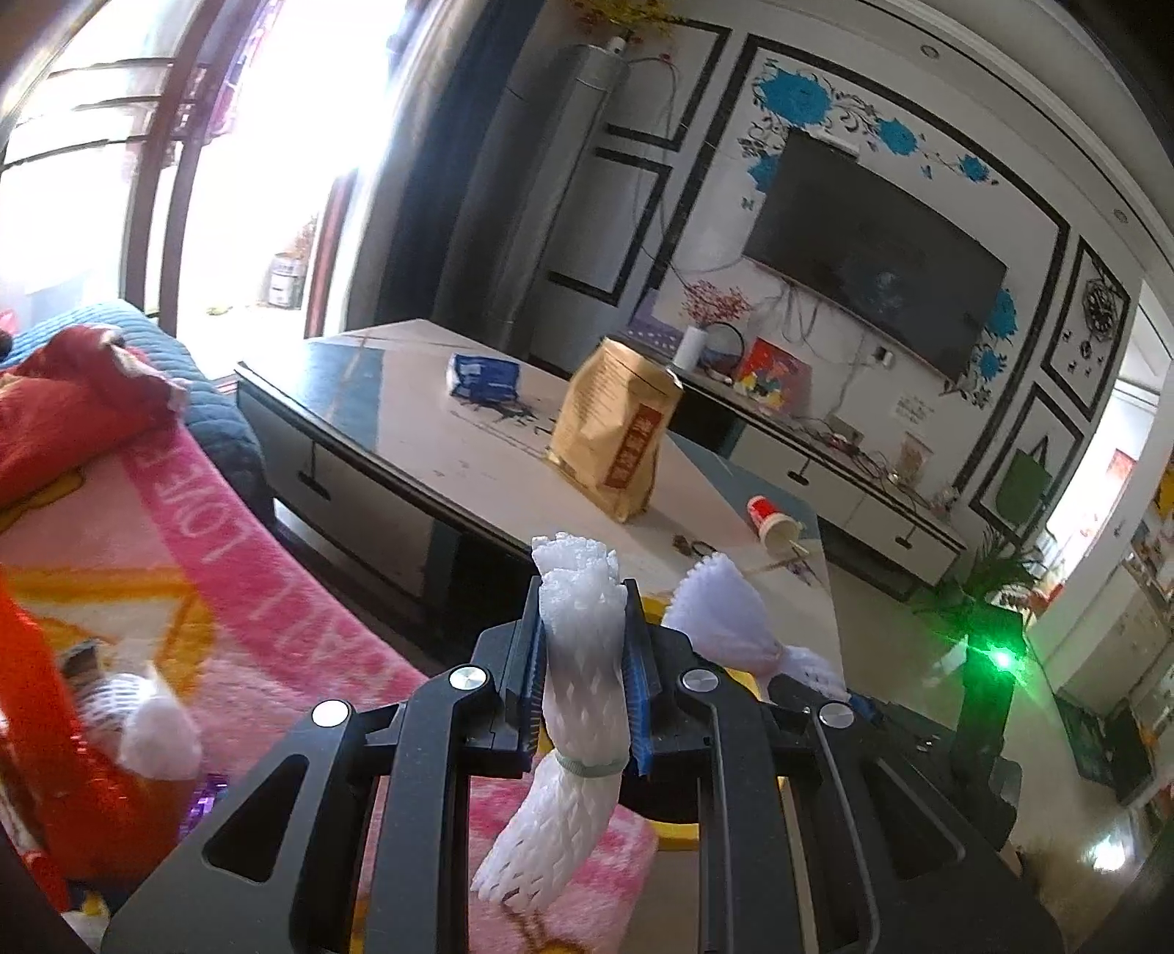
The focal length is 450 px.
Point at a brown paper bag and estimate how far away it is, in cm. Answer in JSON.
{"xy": [621, 398], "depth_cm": 67.7}
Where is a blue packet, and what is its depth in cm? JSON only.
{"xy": [478, 379], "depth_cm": 93.9}
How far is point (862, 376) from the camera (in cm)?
184.8
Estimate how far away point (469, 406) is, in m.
0.912
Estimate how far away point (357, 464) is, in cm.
67.4
